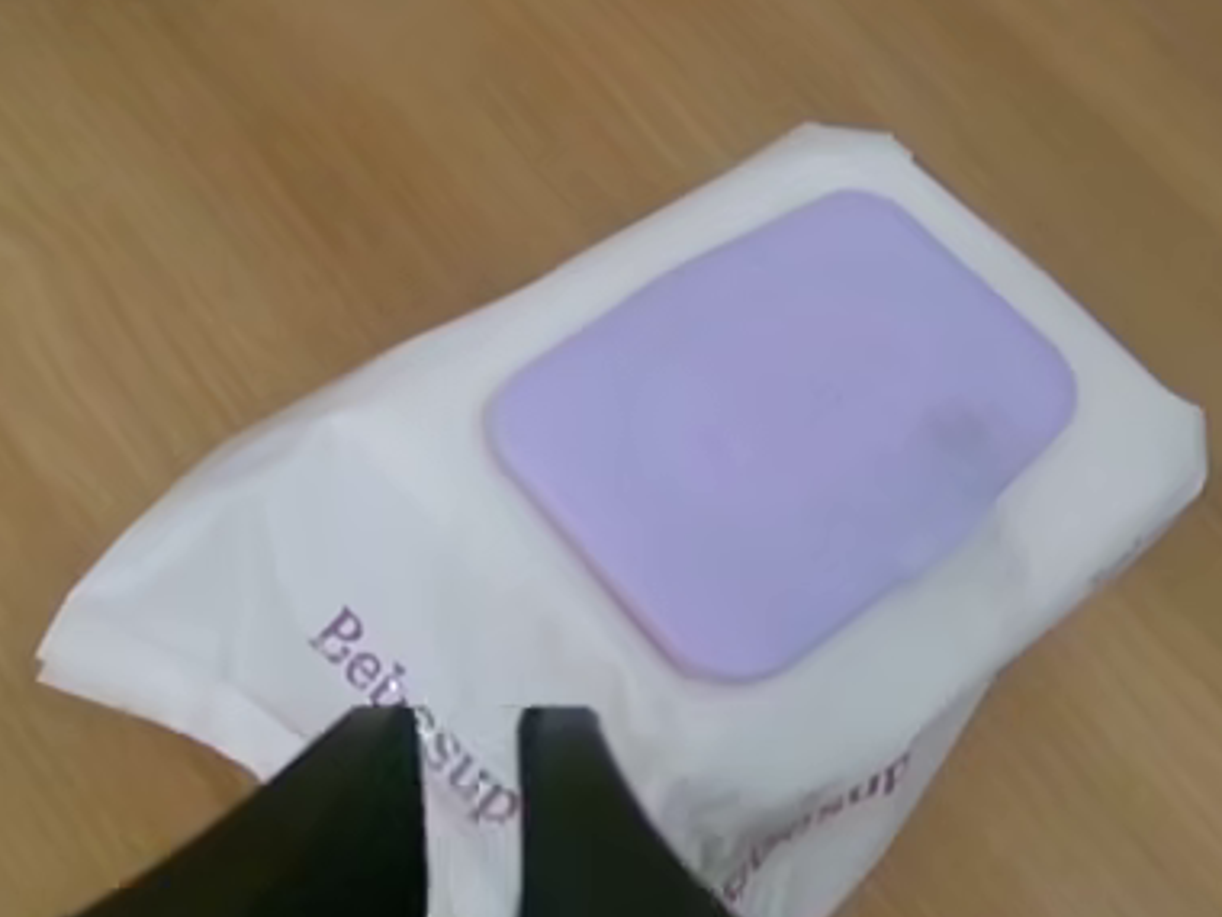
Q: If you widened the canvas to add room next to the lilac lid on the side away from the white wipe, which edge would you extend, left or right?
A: Right.
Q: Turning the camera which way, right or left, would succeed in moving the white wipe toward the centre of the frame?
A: Left.
